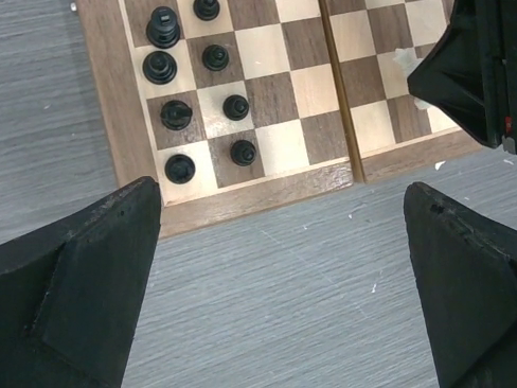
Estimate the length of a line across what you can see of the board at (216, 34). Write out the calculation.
Real size ≈ 14.3 cm
Opposite edges: (90, 61), (320, 12)
Size in pixels = √((320 - 90)² + (61 - 12)²) = 235 px
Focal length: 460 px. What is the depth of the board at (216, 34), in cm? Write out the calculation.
Distance = focal length × real size / size in pixels = 460 × 14.3 / 235 = 28.0 cm
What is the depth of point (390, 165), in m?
0.309
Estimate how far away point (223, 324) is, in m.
0.305
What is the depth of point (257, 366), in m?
0.312
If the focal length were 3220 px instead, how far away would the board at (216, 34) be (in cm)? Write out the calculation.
Distance = focal length × real size / size in pixels = 3220 × 14.3 / 235 = 195.9 cm
